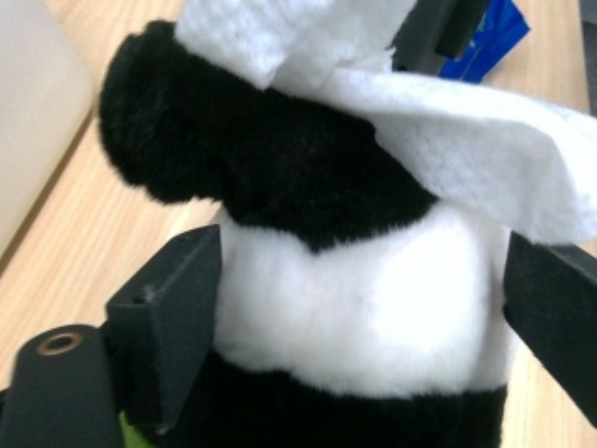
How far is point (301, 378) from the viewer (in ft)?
0.343

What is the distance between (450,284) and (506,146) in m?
0.042

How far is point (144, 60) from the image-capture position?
0.091 meters

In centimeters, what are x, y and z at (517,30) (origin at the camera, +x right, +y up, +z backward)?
(15.4, 13.5, -27.1)

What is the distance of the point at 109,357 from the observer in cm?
6.7

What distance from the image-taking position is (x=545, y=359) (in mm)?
79

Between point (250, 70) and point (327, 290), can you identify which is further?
point (327, 290)

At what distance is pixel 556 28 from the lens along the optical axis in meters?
0.312

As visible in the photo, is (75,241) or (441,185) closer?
(441,185)

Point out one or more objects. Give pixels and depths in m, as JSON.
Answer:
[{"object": "wipe", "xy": [493, 159], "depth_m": 0.079}]

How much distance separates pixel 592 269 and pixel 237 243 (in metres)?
0.073

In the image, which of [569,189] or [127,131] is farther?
[127,131]

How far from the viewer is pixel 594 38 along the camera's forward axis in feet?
3.897

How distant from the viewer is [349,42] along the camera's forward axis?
0.072 meters

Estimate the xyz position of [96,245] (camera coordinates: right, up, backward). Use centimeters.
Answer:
(-11.9, -1.3, -24.8)

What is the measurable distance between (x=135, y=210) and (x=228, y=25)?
212 millimetres

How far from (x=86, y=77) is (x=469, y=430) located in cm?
29.2

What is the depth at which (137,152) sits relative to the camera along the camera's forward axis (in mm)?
93
